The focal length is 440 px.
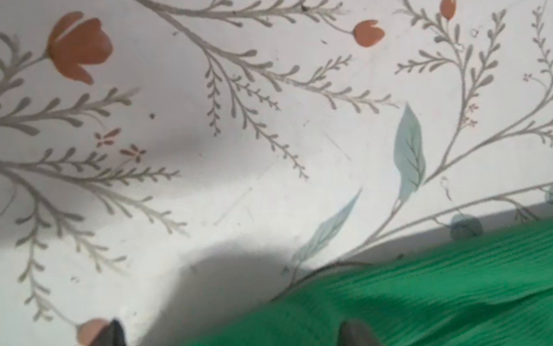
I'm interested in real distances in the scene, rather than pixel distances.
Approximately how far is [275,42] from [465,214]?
0.288 feet

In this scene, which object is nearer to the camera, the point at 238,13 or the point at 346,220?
the point at 238,13

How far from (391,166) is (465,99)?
0.032 metres

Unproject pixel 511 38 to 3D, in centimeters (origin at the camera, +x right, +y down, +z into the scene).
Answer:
(7.5, -4.1, 14.2)

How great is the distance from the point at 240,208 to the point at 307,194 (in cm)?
2.1

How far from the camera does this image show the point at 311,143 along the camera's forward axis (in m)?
0.129

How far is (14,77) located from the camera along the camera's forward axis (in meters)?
0.098

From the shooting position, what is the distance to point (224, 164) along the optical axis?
0.401 feet

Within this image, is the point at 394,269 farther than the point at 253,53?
Yes

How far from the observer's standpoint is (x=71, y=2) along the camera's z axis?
0.316ft

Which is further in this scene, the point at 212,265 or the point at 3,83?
the point at 212,265

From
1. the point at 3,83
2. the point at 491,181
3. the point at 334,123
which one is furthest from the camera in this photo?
the point at 491,181

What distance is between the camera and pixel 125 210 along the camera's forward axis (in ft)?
0.384

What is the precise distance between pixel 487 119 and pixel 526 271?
1.98 inches

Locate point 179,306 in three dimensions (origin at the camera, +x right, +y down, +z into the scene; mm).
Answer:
(-29, 35, 131)

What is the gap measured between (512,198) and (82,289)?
5.58 inches

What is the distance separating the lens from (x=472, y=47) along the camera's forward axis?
13.8 cm

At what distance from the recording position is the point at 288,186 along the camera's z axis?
131 millimetres

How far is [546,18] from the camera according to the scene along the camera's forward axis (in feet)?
0.472

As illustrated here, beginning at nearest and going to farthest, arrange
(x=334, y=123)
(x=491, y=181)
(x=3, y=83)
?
(x=3, y=83) → (x=334, y=123) → (x=491, y=181)

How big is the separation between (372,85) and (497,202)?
65mm

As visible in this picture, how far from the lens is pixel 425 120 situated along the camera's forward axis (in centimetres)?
14.0

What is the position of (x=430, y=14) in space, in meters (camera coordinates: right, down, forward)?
(0.046, -0.045, 0.129)
